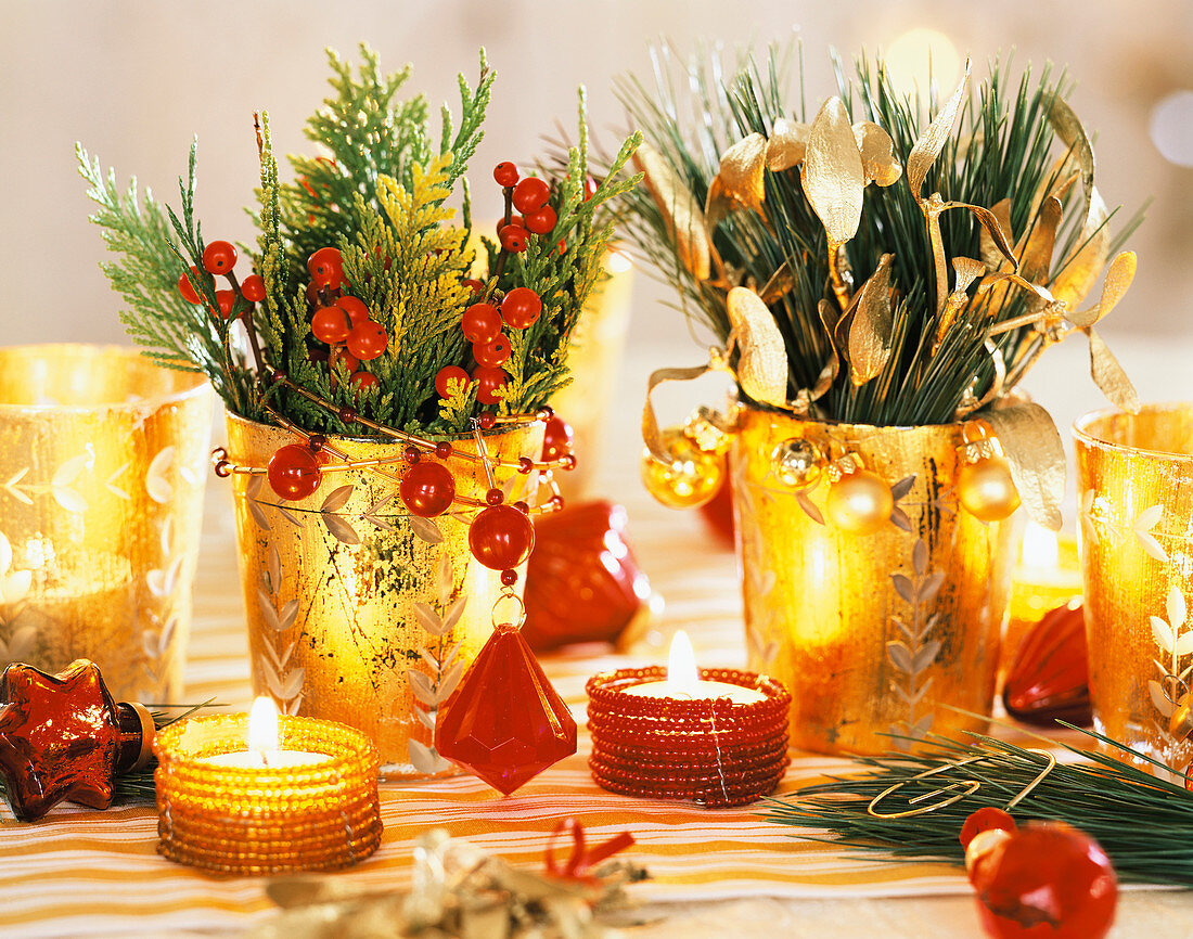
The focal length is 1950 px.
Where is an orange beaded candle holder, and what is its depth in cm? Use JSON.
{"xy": [266, 796], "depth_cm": 40.1}
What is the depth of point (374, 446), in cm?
44.5
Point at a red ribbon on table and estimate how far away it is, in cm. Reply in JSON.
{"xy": [580, 852], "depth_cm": 37.7}
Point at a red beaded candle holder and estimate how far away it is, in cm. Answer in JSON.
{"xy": [688, 737], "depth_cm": 44.1}
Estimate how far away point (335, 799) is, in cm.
40.5
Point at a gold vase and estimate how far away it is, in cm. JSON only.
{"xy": [368, 591], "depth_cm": 45.3}
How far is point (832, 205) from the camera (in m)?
0.432
